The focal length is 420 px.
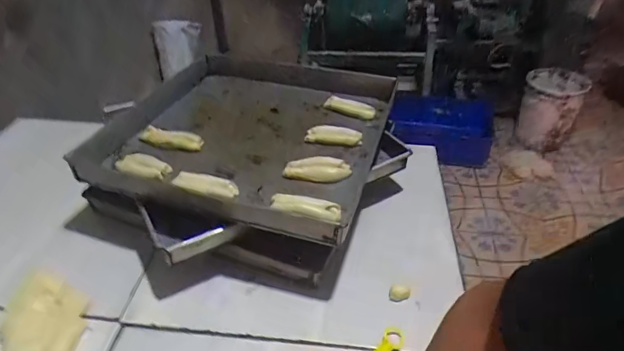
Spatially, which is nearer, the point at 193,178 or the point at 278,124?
the point at 193,178

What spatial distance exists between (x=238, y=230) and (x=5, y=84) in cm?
82.2

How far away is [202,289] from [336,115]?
427 millimetres

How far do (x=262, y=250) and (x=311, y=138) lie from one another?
0.240 m

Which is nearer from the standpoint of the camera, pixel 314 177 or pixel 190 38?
pixel 314 177

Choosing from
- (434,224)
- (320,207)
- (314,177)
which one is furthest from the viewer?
(434,224)

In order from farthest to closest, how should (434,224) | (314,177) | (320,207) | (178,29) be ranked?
(434,224), (178,29), (314,177), (320,207)

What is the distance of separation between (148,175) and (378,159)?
0.433 m

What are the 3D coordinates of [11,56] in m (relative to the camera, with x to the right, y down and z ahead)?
(-0.699, -0.277, 0.966)

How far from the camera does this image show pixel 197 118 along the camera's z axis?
2.844 ft

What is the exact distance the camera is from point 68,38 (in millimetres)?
908

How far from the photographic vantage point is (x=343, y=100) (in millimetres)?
831

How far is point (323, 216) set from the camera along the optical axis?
1.966 feet

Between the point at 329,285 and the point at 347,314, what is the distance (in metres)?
0.050

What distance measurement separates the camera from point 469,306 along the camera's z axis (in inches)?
15.24

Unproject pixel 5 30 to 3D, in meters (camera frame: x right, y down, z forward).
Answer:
(-0.684, -0.323, 0.926)

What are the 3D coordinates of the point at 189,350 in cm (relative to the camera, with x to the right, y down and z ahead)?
(-19.9, 28.5, 67.6)

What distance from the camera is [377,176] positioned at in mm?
745

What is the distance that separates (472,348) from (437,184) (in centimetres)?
49.1

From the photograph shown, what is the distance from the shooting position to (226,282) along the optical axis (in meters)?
0.632

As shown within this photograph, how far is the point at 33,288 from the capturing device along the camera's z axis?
620 mm

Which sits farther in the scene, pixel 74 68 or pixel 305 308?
pixel 74 68

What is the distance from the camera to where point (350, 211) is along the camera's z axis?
614 millimetres
